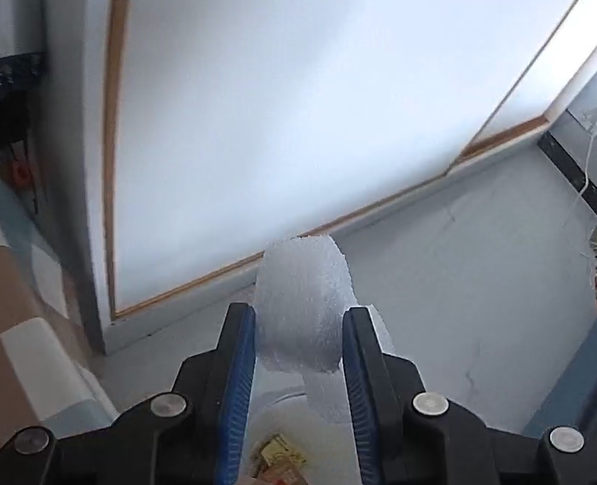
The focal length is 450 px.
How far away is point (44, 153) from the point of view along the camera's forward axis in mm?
466

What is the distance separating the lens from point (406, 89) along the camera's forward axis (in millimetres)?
524

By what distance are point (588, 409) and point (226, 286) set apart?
64.7 centimetres

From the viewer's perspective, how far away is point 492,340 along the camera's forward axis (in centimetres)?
90.3

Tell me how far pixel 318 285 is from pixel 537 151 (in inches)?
63.58

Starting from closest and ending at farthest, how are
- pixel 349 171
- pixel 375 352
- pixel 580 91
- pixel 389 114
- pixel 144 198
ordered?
pixel 375 352
pixel 144 198
pixel 389 114
pixel 349 171
pixel 580 91

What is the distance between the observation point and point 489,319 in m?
0.934

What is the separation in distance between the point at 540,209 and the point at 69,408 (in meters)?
1.345

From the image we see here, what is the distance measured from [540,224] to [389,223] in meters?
0.548

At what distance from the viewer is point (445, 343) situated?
2.833 feet

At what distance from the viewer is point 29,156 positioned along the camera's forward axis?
0.538m

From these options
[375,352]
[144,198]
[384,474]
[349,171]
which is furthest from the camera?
[349,171]

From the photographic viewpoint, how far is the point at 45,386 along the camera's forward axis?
0.239 metres

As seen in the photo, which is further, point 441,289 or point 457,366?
point 441,289

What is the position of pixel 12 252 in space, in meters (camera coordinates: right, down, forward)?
(-0.204, 0.010, 0.277)

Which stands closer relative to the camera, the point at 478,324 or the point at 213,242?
the point at 213,242

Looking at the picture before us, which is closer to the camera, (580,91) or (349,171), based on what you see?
(349,171)

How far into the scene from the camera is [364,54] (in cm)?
41.0

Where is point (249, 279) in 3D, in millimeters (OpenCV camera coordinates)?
(-82, 63, 758)

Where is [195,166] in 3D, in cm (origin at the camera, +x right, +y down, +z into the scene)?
(-9.5, -6.9, 40.6)

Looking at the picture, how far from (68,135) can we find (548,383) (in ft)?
3.348

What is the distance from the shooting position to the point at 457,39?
19.36 inches
